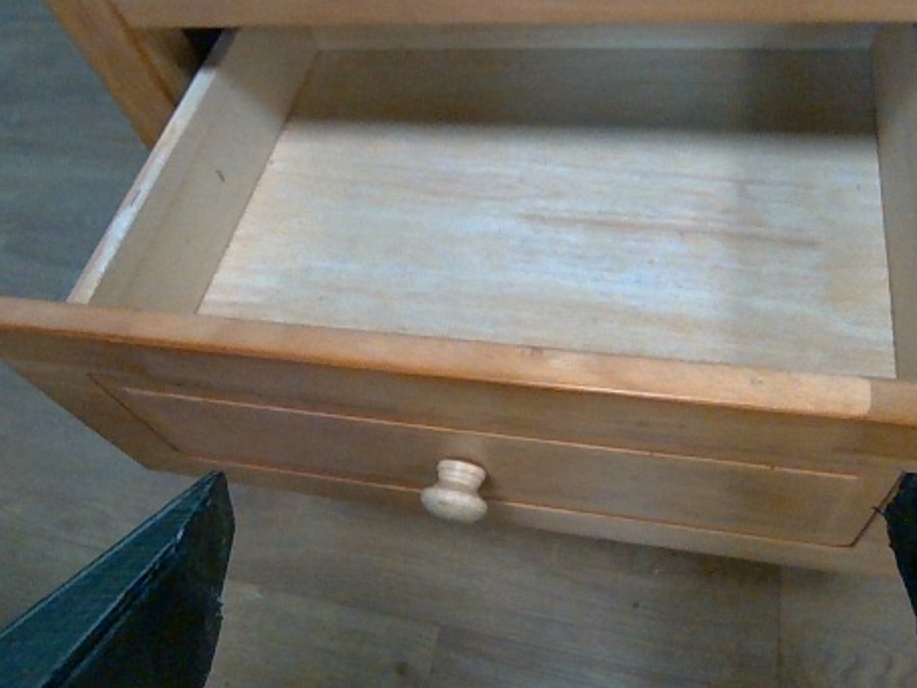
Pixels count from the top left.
In the gripper frame, the vertical correction needed to align with the small round knob is 13.4 cm down.
Measured from the fingertips, the drawer near (x=650, y=274) is 29.5 cm away.
The estimated depth of the small round knob from the camera is 29.0 cm.
